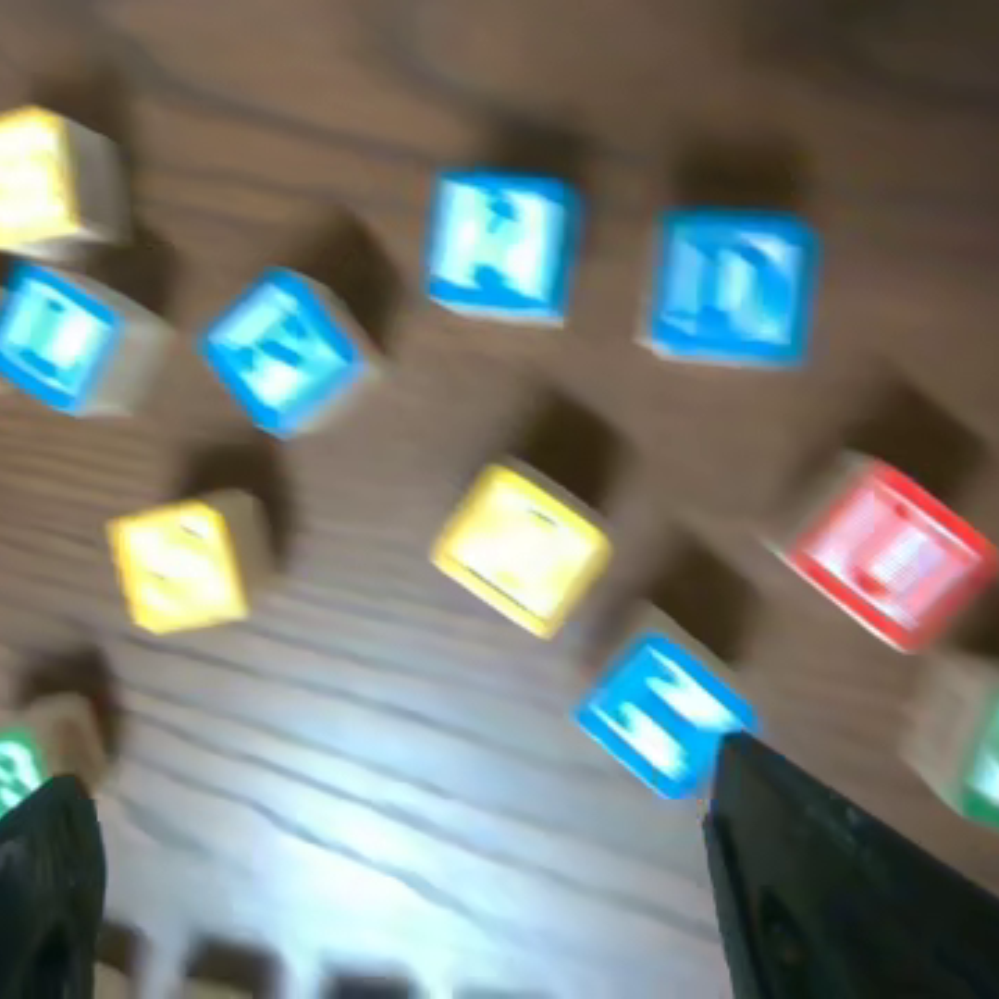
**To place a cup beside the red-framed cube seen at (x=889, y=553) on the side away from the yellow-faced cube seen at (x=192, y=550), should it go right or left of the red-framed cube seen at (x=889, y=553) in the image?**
Right

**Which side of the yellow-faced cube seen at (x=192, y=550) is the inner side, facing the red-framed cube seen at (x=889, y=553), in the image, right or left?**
Right

